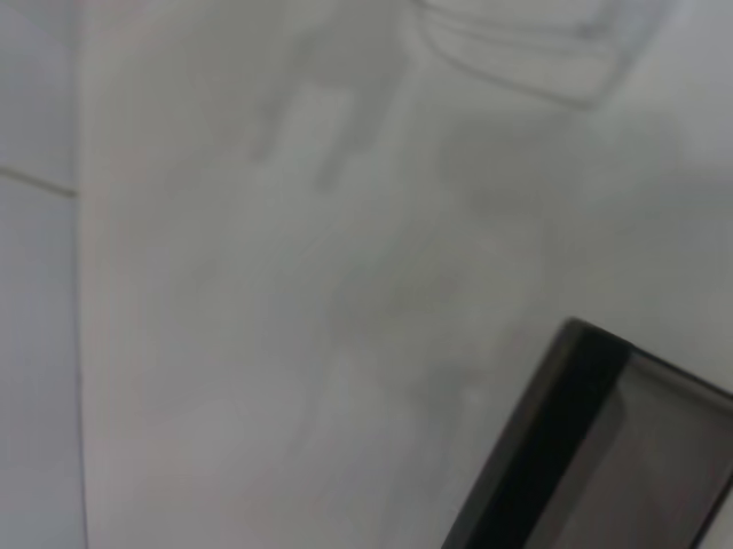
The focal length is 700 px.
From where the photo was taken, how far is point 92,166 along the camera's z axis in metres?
0.525

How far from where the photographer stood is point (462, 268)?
0.356 m

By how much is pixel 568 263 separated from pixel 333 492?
0.169 metres

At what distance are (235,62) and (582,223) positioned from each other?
0.847ft

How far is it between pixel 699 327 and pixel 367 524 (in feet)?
0.604

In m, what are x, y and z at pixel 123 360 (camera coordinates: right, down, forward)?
(-0.153, 0.054, 0.456)

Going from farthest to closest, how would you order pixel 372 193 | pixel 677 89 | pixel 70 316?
1. pixel 70 316
2. pixel 372 193
3. pixel 677 89

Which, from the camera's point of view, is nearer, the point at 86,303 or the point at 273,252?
the point at 273,252

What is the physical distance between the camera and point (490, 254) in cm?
35.0

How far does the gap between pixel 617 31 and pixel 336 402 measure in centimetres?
23.3

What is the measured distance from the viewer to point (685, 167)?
1.023 ft

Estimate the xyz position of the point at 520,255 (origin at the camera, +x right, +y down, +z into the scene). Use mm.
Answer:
(79, -11, 342)

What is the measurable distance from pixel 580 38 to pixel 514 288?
127 millimetres

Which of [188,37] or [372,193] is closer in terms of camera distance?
[372,193]

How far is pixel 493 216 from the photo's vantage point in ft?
1.158

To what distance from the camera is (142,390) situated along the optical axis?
1.451 ft

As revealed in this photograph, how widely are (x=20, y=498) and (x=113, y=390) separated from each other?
81 mm

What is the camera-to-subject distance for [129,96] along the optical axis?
523mm

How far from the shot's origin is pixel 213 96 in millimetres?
468

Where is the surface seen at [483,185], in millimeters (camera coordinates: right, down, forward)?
(64, -47, 358)

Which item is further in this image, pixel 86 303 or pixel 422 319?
pixel 86 303

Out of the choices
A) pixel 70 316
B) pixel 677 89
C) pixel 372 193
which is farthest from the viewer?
pixel 70 316

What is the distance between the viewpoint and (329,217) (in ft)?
1.299
